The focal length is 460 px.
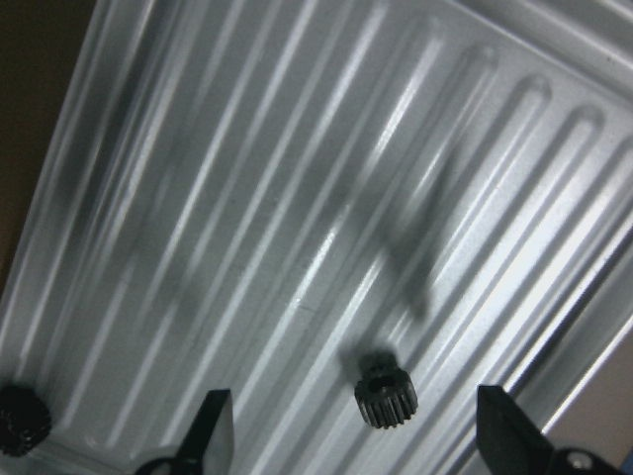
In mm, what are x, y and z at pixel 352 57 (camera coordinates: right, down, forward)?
(11, -58, 148)

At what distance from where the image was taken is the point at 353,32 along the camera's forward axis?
0.15 meters

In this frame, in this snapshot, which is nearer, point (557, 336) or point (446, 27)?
point (446, 27)

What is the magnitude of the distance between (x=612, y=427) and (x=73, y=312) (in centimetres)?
21.9

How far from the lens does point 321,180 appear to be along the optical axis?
16.0 cm

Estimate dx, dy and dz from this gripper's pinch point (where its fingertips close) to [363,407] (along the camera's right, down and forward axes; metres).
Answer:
(0.005, 0.005, 0.011)

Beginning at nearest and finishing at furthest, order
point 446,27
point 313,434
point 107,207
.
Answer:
point 446,27 → point 107,207 → point 313,434

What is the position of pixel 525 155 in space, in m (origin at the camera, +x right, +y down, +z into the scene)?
(0.070, -0.028, 0.155)

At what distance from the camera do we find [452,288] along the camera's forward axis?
0.558ft

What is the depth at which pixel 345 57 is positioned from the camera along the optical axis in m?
0.15

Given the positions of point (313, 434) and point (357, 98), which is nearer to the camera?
point (357, 98)

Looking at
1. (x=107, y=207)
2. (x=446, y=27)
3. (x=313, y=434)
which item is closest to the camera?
(x=446, y=27)

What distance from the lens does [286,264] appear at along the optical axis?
169mm

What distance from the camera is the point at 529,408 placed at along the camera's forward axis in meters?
0.18

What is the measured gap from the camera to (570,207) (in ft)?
0.52

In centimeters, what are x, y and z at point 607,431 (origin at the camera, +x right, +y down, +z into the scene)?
(11.8, 7.9, 18.6)

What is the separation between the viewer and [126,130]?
157 mm

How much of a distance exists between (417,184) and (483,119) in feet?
0.10

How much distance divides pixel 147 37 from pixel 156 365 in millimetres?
121

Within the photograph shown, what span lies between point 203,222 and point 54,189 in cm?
5.4

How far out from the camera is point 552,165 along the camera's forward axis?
0.16 m

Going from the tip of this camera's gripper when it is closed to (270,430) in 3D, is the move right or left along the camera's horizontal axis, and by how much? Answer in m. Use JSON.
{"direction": "left", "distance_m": 0.032}

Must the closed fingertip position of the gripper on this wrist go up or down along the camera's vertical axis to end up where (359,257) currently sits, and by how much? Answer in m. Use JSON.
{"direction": "up", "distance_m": 0.050}

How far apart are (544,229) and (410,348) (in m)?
0.07

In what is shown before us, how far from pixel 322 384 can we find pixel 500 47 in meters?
0.14

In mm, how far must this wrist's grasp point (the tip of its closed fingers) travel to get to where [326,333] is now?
28
